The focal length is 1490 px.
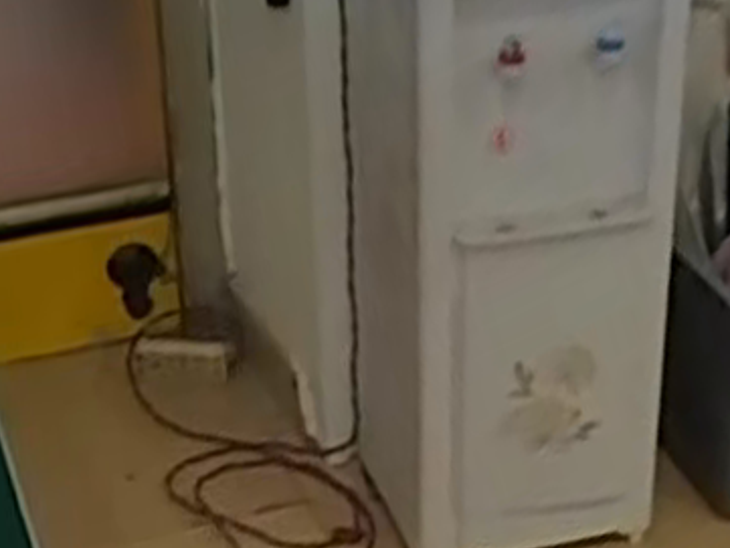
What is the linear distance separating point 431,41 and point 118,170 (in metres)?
1.169

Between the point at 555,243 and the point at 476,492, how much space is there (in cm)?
33.7

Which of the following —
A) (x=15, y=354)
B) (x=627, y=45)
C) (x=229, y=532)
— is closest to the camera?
(x=627, y=45)

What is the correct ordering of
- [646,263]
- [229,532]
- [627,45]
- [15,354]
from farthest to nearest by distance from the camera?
[15,354]
[229,532]
[646,263]
[627,45]

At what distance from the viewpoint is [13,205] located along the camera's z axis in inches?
95.90

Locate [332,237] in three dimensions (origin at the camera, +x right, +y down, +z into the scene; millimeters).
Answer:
(-44, -50, 2030)

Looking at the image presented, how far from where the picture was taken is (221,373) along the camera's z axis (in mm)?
2426

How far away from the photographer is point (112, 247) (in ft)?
8.304

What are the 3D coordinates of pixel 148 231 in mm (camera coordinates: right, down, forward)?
(-375, -74, 2561)

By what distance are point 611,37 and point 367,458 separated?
846 millimetres

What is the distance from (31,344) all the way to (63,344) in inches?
2.49

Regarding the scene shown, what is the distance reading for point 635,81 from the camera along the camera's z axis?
5.349ft

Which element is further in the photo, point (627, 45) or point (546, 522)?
point (546, 522)

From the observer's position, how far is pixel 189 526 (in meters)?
2.024

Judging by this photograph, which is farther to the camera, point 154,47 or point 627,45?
point 154,47

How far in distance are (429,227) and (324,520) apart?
54.9cm

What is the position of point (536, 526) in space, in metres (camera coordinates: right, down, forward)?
(0.215, 0.318, 1.901)

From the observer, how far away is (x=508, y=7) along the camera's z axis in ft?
5.176

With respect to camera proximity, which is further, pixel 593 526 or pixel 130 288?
pixel 130 288

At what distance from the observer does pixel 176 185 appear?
101.57 inches

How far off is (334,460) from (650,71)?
82.1cm

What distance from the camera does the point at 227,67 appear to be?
2573 mm

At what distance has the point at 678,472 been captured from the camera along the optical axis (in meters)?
1.974
